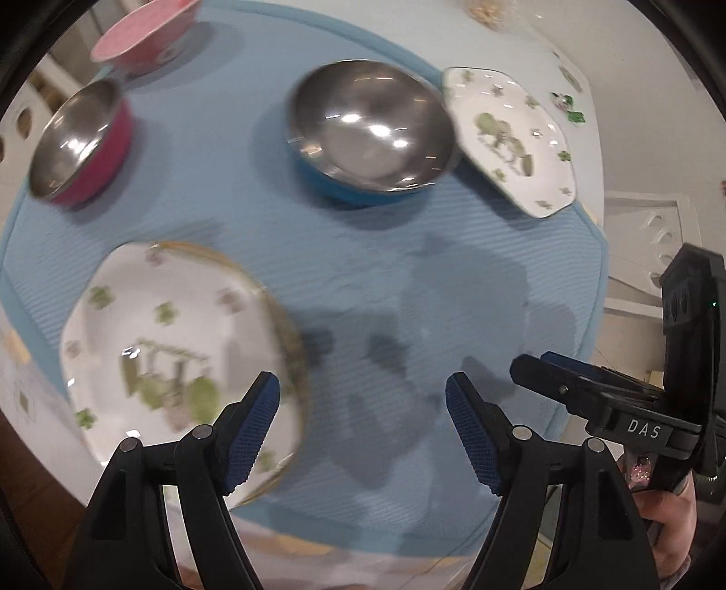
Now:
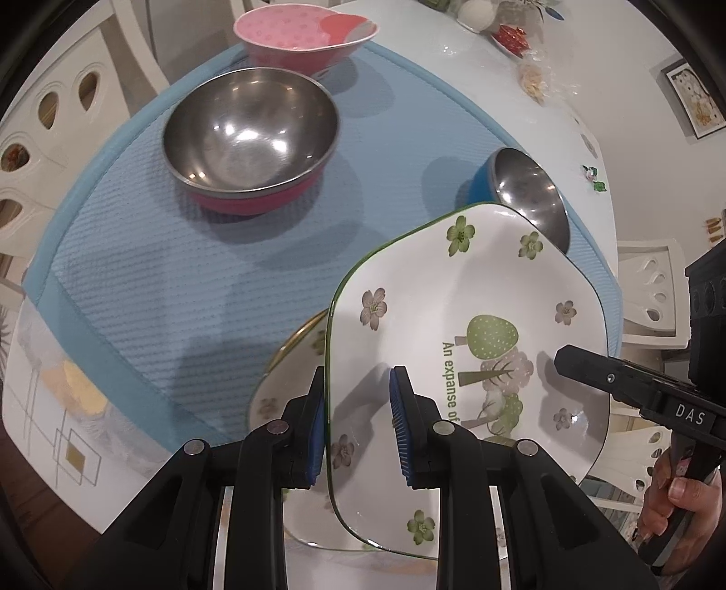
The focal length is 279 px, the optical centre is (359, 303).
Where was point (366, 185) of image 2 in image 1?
[184, 142]
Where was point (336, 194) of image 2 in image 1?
[155, 160]
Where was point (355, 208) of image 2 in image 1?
[168, 168]
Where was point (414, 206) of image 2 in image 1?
[231, 149]
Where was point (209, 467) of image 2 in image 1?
on the gripper
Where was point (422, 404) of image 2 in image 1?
on the gripper
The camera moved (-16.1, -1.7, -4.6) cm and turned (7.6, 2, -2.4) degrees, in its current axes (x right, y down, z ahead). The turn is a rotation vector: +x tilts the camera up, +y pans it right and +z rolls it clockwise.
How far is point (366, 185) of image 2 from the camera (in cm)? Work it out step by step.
In image 1: (184, 142)
Lens distortion: too large to triangulate
Depth by eye ≈ 23.6 cm
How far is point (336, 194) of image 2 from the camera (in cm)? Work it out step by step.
In image 1: (155, 160)
Lens distortion: too large to triangulate
Depth by eye ≈ 22.6 cm
